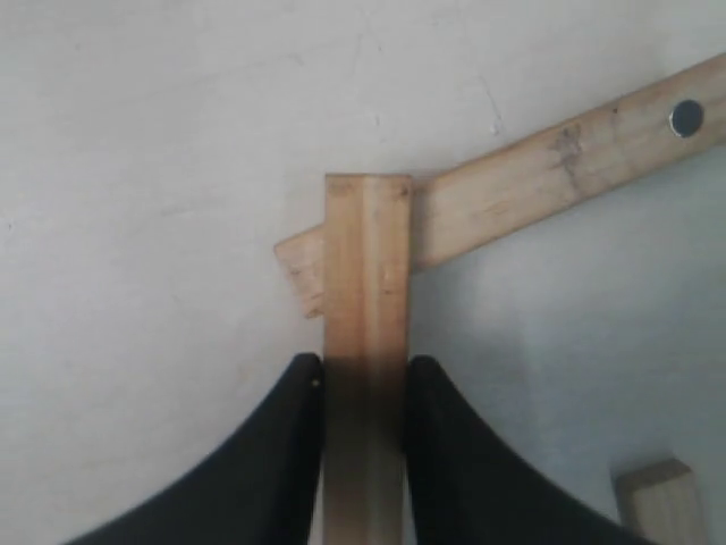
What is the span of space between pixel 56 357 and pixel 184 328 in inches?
1.26

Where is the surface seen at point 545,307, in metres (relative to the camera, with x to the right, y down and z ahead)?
(0.050, 0.016, 0.153)

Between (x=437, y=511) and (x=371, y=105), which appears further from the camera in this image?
(x=371, y=105)

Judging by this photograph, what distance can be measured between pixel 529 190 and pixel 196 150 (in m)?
0.08

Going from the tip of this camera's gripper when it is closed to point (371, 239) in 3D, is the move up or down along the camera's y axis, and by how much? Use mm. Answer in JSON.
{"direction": "up", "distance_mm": 34}

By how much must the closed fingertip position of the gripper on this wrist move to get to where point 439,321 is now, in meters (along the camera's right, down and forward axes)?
(0.020, -0.012, 0.031)

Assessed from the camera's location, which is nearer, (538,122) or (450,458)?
(450,458)

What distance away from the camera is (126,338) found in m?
0.14

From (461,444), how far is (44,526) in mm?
122

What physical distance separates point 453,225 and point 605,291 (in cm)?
5.5

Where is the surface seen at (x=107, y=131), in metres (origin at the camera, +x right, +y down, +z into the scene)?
(-0.063, -0.029, 0.140)

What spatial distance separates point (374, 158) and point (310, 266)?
3.8cm

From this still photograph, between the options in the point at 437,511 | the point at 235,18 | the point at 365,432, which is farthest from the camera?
the point at 235,18

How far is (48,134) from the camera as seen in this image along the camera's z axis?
0.457 ft

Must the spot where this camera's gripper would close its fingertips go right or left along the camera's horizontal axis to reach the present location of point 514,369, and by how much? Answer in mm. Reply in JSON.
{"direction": "right", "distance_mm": 40}

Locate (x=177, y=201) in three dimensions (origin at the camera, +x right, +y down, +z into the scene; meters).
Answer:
(-0.047, -0.012, 0.143)

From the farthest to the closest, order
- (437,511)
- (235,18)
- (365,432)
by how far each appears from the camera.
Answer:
(235,18)
(365,432)
(437,511)

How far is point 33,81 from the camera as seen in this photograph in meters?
0.14

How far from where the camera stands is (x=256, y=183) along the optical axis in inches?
5.68

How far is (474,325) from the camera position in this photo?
151mm

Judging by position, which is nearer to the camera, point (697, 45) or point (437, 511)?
point (437, 511)

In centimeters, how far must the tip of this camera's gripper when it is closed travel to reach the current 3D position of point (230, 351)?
4.4

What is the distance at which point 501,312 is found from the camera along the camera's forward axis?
15.2cm

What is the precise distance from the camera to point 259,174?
0.473 ft

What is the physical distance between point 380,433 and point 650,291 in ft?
0.35

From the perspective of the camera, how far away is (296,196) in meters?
0.14

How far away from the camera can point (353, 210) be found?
111 mm
